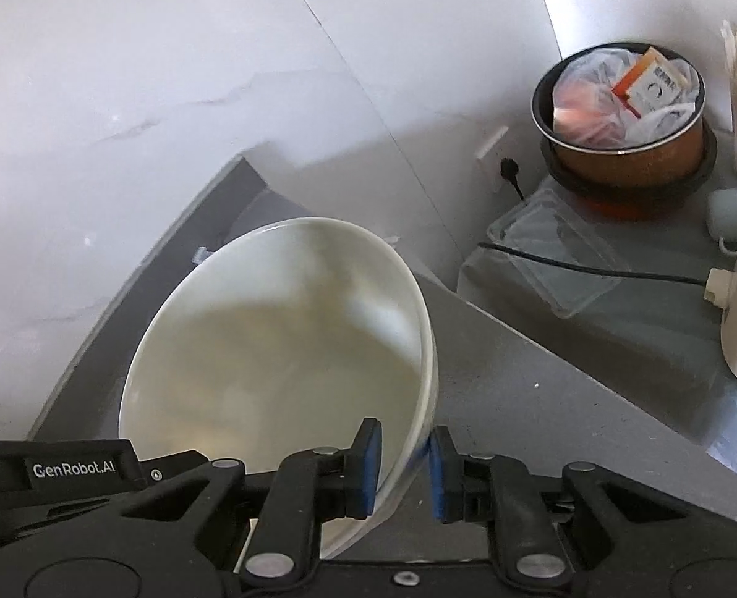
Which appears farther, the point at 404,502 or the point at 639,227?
the point at 639,227

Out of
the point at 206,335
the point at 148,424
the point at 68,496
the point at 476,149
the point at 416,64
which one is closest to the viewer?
the point at 68,496

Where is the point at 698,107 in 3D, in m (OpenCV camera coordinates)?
(0.362, -0.224, 0.383)

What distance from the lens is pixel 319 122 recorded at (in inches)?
20.32

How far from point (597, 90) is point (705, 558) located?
58.0 centimetres

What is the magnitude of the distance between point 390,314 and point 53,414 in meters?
0.48

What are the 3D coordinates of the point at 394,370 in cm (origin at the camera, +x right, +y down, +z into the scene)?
(1.1, 2.9, 18.7)

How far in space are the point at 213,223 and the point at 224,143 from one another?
89 mm

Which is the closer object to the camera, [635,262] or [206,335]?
[206,335]

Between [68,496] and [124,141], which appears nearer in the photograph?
[68,496]

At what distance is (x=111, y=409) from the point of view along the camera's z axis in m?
0.44

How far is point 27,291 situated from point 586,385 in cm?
51.0

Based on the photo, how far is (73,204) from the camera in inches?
15.33

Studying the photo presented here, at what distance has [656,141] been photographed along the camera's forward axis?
1.334 ft

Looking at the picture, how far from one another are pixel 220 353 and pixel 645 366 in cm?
44.3

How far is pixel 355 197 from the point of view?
1.955 ft

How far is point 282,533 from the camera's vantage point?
6.3 cm

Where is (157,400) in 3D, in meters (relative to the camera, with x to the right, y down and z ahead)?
(-0.099, 0.046, 0.195)

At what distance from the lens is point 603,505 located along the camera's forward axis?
0.218 ft

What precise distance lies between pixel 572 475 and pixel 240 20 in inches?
19.53

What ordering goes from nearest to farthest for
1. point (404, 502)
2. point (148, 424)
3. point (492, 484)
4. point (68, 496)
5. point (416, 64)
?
point (492, 484) → point (68, 496) → point (148, 424) → point (404, 502) → point (416, 64)

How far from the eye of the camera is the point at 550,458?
21.2 centimetres

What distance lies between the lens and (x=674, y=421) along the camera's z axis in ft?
1.38
